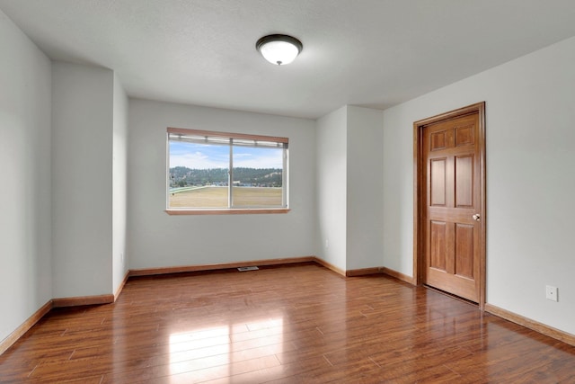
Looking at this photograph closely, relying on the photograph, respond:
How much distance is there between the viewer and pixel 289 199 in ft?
15.9

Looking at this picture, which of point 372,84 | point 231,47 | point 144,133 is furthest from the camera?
point 144,133

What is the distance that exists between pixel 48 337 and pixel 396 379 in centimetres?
265

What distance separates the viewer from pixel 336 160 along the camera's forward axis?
4395mm

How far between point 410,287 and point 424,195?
3.89ft

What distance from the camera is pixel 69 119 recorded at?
9.49 ft

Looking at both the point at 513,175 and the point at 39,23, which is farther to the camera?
the point at 513,175

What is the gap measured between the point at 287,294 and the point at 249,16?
2.78 metres

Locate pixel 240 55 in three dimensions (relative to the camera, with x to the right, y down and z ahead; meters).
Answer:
(-0.44, -1.26, 2.67)

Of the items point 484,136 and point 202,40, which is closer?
point 202,40

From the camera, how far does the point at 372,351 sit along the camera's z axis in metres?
2.15

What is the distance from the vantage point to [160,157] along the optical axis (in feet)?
13.5

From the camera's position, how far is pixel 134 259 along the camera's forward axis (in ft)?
13.1

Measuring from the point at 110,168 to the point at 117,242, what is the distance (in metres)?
0.85

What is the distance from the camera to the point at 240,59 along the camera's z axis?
2.76 m

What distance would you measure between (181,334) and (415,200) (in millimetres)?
3070

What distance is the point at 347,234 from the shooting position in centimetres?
411

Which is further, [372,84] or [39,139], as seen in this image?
[372,84]

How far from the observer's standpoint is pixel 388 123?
14.0 ft

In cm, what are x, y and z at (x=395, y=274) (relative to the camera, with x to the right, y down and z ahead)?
(153, 117, 408)

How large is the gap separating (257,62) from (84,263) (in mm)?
2663

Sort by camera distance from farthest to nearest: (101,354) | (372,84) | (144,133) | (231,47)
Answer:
1. (144,133)
2. (372,84)
3. (231,47)
4. (101,354)

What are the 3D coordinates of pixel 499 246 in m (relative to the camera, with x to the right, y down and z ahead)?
(2.05, 0.53, 2.79)
